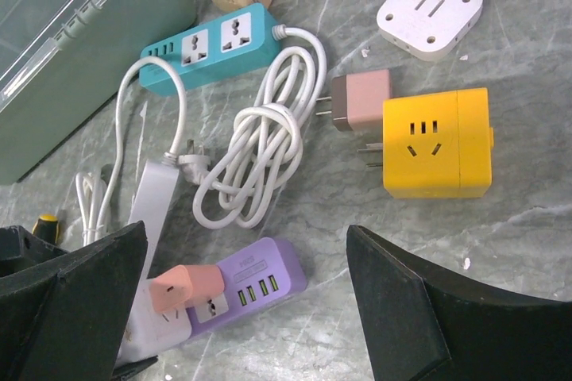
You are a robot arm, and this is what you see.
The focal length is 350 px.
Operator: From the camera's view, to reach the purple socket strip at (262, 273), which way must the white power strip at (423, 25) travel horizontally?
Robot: left
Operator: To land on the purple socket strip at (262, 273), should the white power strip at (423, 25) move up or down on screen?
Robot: down
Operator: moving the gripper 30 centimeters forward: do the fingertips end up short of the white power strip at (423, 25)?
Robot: No
